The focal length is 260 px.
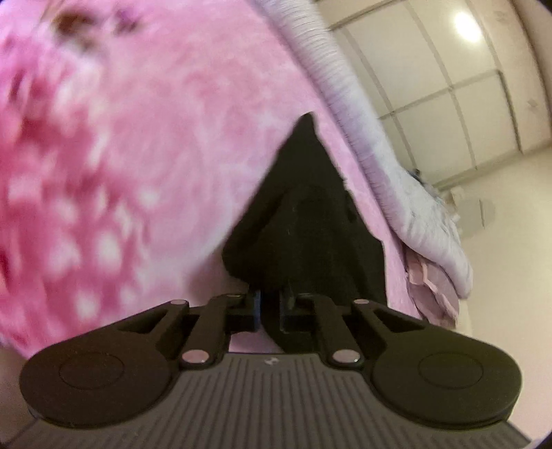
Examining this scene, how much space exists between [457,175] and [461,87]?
3.019 feet

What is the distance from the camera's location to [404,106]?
1.912m

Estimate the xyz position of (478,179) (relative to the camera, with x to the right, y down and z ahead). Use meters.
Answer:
(2.127, -0.422, 1.962)

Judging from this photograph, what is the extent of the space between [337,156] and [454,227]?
42.02 inches

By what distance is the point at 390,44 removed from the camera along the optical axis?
1603 millimetres

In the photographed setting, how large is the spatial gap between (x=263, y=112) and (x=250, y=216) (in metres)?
0.186

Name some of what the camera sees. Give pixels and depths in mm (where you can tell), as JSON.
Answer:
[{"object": "pink rose-patterned bedspread", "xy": [138, 155], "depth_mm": 139}, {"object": "pink pillow", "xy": [434, 290], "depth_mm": 914}, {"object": "rolled grey-lilac duvet", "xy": [379, 144], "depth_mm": 775}, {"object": "black garment", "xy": [311, 220]}]

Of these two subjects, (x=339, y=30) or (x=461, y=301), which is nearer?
(x=461, y=301)

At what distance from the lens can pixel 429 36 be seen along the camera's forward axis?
1.430 m

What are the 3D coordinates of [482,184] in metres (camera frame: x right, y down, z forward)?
(2.108, -0.366, 1.891)

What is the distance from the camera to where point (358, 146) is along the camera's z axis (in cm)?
76.8

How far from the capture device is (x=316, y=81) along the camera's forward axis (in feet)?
2.247

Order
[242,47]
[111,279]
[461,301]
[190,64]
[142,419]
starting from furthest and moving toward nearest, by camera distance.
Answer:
[461,301], [242,47], [190,64], [111,279], [142,419]

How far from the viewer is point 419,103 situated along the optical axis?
1.843 meters

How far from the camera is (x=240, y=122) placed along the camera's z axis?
0.266 meters

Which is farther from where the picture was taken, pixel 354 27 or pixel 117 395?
pixel 354 27

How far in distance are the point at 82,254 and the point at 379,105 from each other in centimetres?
239.8

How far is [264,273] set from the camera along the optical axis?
0.564ft
